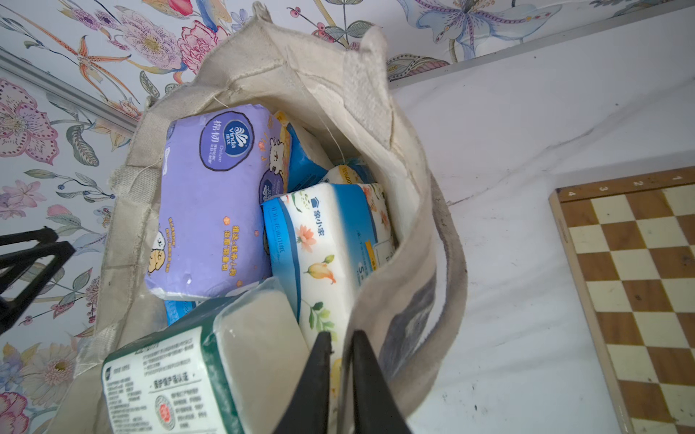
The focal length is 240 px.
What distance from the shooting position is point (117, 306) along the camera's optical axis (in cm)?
23.0

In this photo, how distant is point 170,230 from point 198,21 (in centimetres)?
42.9

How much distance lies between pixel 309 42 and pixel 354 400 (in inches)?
6.35

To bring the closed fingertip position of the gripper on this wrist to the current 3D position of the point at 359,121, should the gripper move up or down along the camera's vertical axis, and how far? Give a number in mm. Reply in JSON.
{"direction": "up", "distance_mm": 96}

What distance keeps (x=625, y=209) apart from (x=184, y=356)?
38.3 centimetres

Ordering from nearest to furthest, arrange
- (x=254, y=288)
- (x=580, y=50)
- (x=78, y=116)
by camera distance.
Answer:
(x=254, y=288) → (x=580, y=50) → (x=78, y=116)

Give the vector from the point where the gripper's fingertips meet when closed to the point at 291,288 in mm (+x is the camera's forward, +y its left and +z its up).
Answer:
(49, 29, 6)

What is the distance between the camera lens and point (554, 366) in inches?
10.04

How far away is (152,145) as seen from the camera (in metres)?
0.23

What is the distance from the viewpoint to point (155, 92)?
2.004 feet

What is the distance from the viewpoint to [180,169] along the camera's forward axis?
0.19 m

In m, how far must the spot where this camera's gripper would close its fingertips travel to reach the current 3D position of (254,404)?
0.05

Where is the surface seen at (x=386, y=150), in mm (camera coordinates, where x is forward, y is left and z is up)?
(129, -25, 28)

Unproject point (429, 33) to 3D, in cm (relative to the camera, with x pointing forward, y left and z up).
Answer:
(40.2, -14.9, 26.9)

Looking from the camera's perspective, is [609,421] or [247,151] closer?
[247,151]

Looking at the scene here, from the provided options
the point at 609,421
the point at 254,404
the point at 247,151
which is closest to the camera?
the point at 254,404

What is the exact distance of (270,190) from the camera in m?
0.18

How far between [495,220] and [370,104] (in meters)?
0.28

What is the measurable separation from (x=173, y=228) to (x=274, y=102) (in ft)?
0.39

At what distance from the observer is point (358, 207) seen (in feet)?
0.50

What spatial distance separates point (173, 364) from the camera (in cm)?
11.2

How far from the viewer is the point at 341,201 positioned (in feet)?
0.47

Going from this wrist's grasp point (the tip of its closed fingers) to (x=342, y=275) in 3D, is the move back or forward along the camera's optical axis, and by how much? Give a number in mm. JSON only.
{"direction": "forward", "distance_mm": 37}

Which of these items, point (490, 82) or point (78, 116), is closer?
point (490, 82)

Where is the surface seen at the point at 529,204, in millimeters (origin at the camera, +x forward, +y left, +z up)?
(304, -238, 4)

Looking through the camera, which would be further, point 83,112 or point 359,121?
point 83,112

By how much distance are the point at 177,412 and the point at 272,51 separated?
7.63 inches
